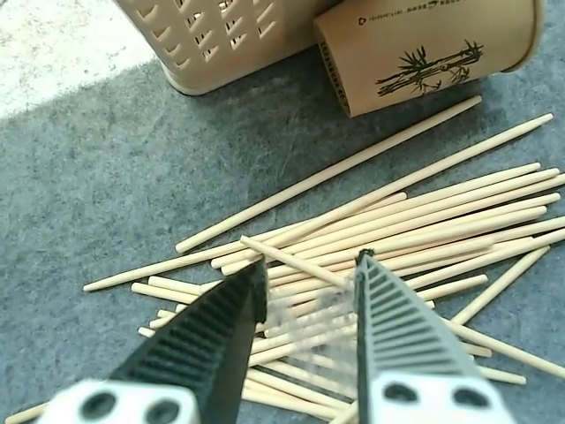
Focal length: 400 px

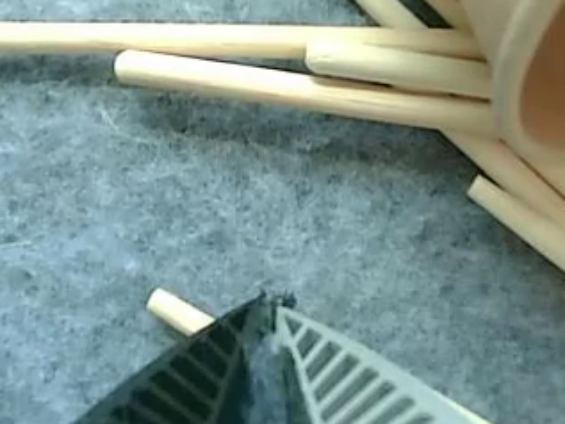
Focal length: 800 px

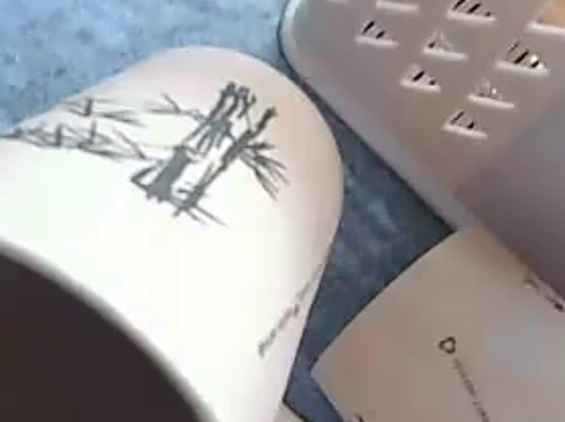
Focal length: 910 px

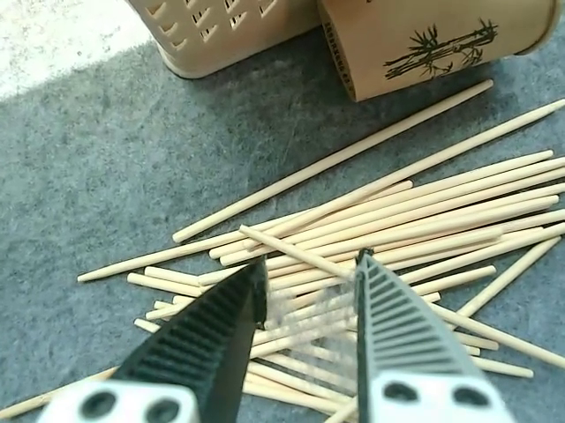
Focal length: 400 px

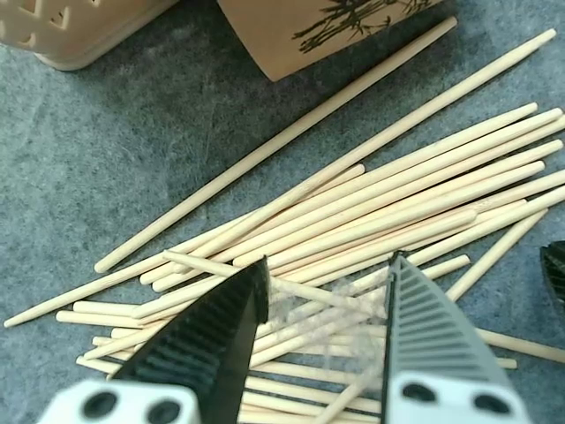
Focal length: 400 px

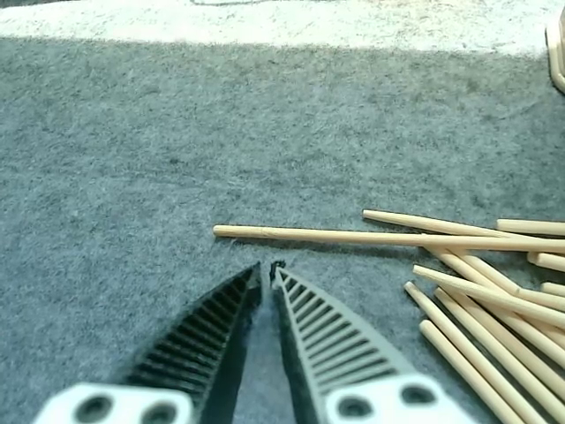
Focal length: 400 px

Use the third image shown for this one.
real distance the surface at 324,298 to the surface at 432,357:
2.2 inches
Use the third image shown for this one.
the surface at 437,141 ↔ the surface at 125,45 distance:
3.4 inches
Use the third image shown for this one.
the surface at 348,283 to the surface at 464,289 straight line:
2.2 inches
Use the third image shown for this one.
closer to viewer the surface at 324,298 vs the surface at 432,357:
The surface at 432,357
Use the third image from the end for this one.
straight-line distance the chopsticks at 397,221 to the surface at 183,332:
5.7 inches
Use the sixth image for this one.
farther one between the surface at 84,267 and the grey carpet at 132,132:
The grey carpet at 132,132
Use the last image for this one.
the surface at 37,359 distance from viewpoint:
7.4 inches
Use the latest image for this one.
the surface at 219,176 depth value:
8.8 inches
